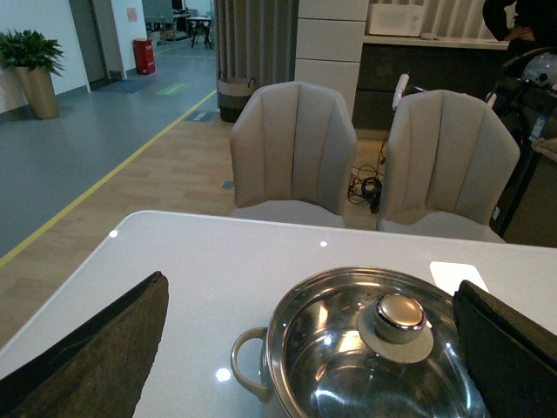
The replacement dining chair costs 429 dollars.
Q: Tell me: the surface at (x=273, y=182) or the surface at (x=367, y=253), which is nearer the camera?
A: The surface at (x=367, y=253)
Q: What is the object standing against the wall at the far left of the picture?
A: It is a leafy green plant in a tall pot.
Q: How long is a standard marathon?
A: A standard marathon is about 42.2 kilometres long.
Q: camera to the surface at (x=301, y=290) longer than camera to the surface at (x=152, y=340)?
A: Yes
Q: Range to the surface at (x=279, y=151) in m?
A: Roughly 1.415 meters
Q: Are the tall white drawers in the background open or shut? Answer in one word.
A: Shut
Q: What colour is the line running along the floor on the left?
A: Yellow
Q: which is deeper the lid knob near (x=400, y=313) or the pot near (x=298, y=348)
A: The pot
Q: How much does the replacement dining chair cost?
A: The replacement dining chair costs 429 dollars.
